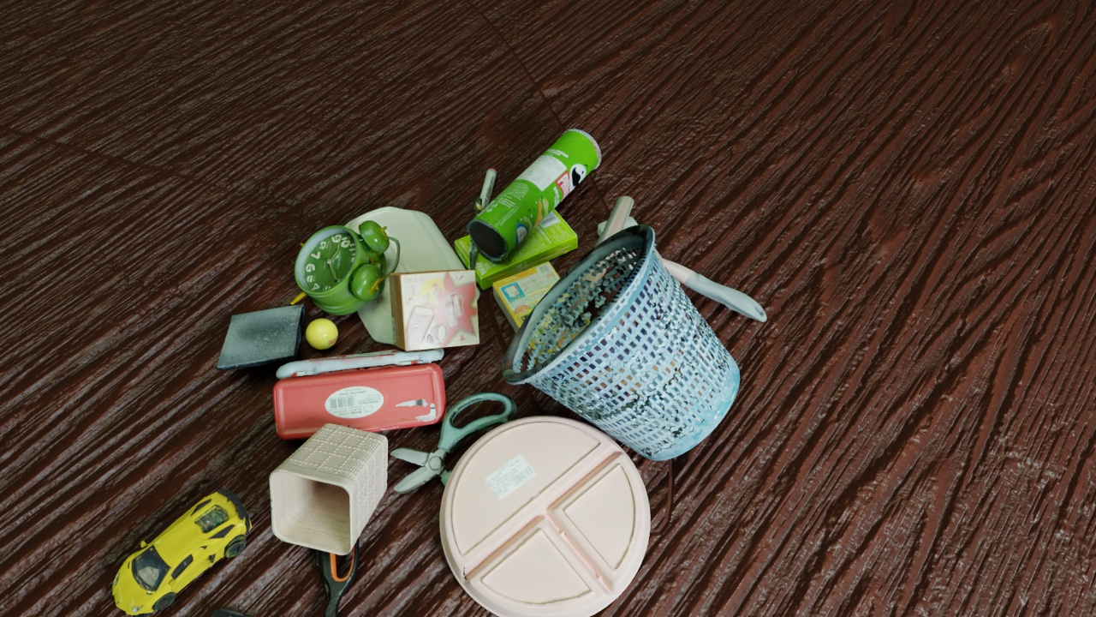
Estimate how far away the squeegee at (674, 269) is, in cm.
103.8
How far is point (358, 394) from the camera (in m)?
0.917
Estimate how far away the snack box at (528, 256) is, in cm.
111.8
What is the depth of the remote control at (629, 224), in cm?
109.8
